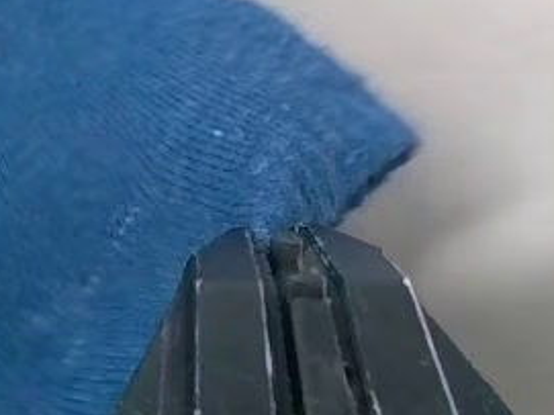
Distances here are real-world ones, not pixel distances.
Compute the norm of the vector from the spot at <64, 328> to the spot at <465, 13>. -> Approximately 15.2cm.
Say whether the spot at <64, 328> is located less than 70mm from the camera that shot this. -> No
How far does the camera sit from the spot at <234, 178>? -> The depth is 10.4cm.
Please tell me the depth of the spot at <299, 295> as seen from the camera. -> I'd say 7.5cm.
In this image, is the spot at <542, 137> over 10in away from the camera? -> No
